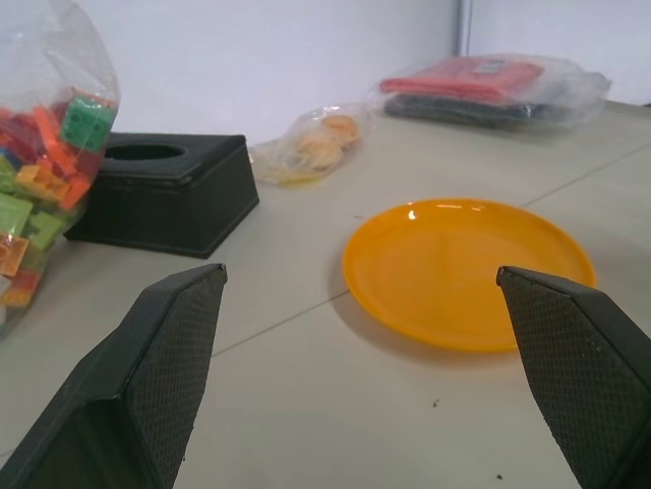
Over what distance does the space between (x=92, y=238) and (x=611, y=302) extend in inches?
19.25

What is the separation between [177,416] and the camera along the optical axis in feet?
0.234

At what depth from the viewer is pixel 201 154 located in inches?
15.76

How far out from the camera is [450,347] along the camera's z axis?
26.1 centimetres

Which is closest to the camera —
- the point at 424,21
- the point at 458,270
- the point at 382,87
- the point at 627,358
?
the point at 627,358

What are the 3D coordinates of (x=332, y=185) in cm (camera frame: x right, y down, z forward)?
(0.9, -7.6, 50.5)

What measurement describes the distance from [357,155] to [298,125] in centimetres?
9.8

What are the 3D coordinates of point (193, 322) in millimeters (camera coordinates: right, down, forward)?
(-26, 15, 80)

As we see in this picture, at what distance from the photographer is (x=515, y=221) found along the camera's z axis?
1.209ft

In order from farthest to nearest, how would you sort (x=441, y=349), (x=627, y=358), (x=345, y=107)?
(x=345, y=107)
(x=441, y=349)
(x=627, y=358)

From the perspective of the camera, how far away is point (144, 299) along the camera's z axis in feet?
0.247

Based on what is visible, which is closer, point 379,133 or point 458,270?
point 458,270

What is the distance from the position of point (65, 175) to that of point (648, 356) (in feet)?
1.317

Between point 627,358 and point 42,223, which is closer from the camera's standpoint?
point 627,358

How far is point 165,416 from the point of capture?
6.7 centimetres

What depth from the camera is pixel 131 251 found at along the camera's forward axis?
0.431 meters

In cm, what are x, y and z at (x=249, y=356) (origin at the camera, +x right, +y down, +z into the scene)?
(-5.4, 7.9, 28.9)

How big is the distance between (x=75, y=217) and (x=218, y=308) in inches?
13.88

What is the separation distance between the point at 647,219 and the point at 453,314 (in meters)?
0.238

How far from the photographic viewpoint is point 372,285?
329mm

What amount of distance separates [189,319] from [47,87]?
39.8cm

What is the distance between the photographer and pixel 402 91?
664 mm

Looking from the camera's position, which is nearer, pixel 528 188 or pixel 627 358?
pixel 627 358
